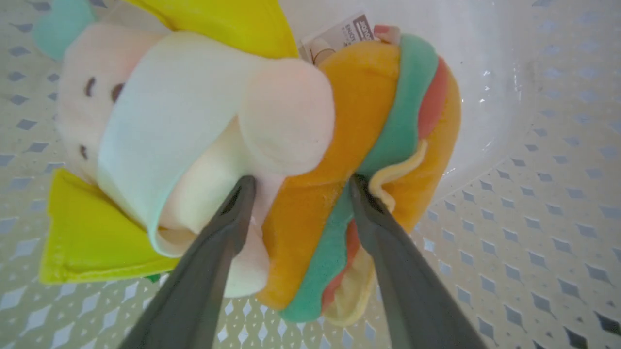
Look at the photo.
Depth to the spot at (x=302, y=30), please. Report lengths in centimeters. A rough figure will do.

13

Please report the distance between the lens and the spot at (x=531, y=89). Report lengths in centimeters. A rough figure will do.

13

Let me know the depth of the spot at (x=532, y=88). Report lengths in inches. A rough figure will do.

5

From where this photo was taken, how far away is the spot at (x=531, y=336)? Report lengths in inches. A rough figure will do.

3

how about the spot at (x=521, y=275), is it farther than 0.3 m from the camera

Nope

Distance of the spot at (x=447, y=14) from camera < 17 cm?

Yep

